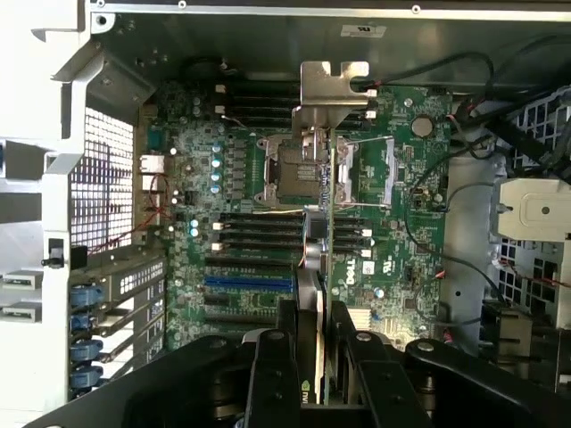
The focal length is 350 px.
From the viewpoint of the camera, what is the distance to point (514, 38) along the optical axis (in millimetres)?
233

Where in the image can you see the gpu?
(331, 224)

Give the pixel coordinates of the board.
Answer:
(401,177)

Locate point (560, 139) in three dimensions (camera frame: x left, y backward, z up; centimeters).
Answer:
(-21.4, -26.9, 6.1)

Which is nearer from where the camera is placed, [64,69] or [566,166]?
[64,69]

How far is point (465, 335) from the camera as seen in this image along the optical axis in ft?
1.188

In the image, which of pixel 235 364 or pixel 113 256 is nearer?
pixel 235 364

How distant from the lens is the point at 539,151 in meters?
0.293

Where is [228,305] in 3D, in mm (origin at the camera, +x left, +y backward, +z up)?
(59, -368, -91)

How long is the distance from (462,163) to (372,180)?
0.096 m

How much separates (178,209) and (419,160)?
0.251m

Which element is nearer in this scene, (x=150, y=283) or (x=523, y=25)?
(x=523, y=25)

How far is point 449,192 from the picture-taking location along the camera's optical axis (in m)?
0.361

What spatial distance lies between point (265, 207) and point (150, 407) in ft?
0.938

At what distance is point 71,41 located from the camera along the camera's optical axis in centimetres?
21.3

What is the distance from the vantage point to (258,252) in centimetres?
36.4

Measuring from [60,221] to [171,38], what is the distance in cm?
15.0

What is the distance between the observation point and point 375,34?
246 millimetres

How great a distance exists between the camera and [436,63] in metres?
0.291
